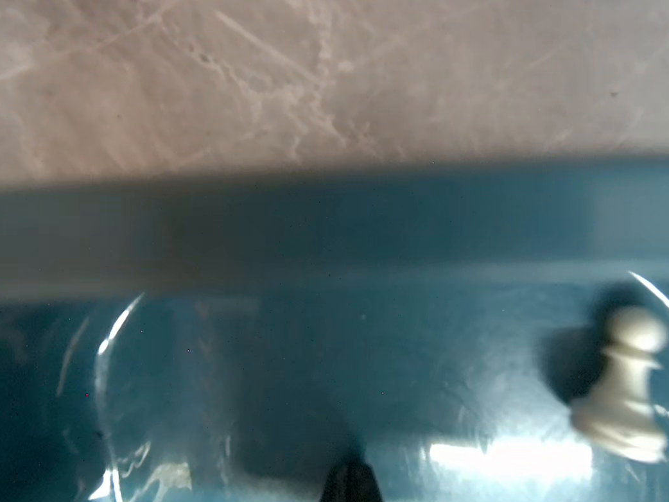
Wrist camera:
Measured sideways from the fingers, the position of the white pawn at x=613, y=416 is 55mm to the right.
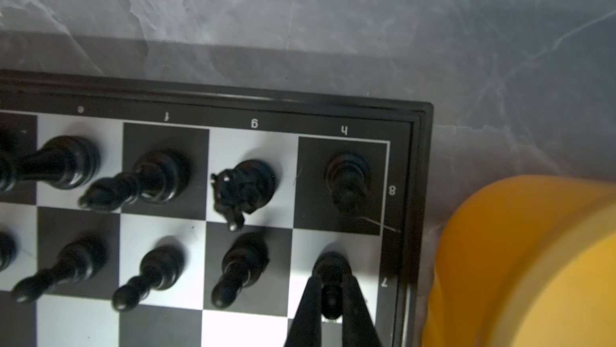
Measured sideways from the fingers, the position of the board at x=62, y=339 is 114mm to the left.
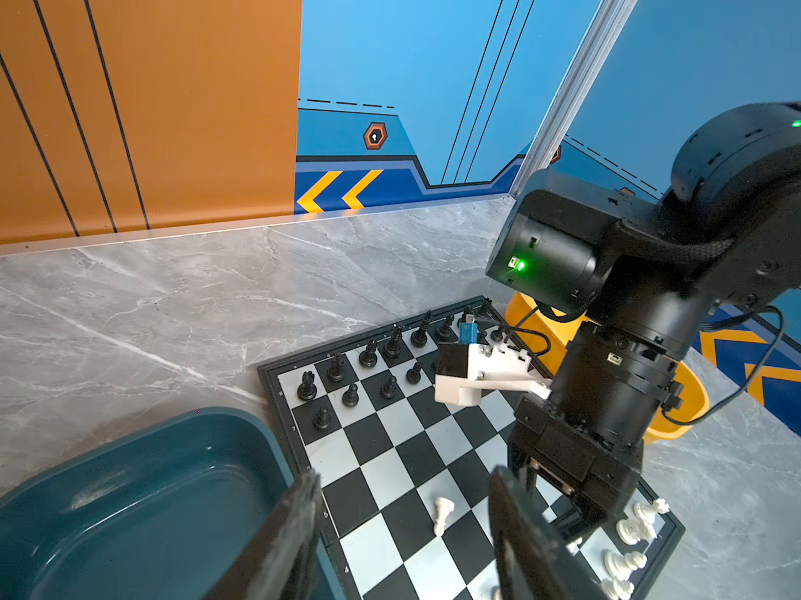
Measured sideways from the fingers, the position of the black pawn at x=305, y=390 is 90mm to the left.
